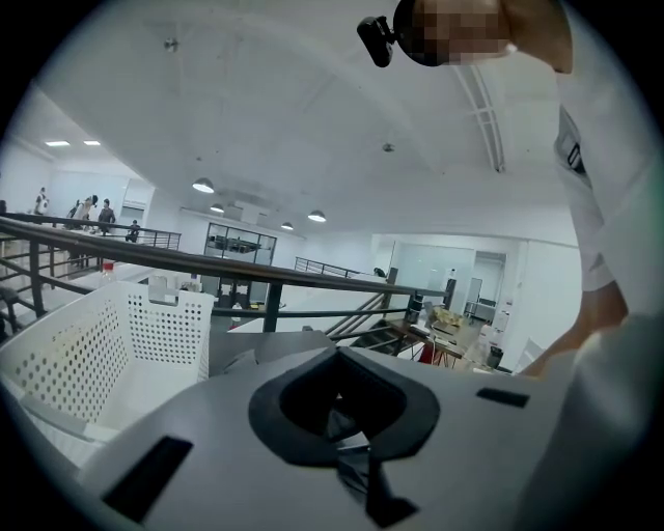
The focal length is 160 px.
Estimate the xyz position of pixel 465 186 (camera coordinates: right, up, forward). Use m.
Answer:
(2.476, 1.544, 2.206)

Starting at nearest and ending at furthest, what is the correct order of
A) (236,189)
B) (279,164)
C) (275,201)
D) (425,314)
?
(425,314), (279,164), (236,189), (275,201)

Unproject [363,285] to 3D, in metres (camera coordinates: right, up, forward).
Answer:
(0.194, -0.109, 0.971)

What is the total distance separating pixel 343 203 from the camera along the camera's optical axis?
457.3cm

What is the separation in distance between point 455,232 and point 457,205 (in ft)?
1.735

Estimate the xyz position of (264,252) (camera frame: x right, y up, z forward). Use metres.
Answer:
(-3.071, 0.715, 6.648)

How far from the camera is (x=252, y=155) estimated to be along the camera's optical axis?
9.716 feet

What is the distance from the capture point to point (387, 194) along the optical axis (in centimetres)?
345.6

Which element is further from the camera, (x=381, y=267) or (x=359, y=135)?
(x=381, y=267)

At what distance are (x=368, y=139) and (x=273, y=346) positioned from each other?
128.03 inches

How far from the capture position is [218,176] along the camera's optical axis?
12.138 feet

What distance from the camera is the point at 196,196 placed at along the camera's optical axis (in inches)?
173.70

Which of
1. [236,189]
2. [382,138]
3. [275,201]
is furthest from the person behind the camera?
[275,201]

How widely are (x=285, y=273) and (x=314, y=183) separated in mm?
3973

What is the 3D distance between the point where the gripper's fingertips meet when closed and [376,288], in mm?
991

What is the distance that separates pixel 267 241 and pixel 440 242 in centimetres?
651.0

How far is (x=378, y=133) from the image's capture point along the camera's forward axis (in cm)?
210.6

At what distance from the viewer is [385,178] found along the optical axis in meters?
3.236

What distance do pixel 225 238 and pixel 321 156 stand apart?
5325 millimetres

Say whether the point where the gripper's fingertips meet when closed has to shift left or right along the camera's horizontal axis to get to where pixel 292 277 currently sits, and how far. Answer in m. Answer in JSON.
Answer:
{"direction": "left", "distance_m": 0.199}

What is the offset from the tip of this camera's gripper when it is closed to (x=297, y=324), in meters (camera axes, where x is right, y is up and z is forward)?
(-0.593, -0.865, 2.356)

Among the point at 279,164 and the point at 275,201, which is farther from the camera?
the point at 275,201

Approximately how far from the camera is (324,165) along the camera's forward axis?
3.199 meters

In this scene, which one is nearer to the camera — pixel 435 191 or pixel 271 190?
pixel 435 191

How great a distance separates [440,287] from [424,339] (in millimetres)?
3774

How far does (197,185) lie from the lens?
95.43 inches

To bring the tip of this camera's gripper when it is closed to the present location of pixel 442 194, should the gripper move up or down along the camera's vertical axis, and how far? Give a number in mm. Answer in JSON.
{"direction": "up", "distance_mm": 1518}
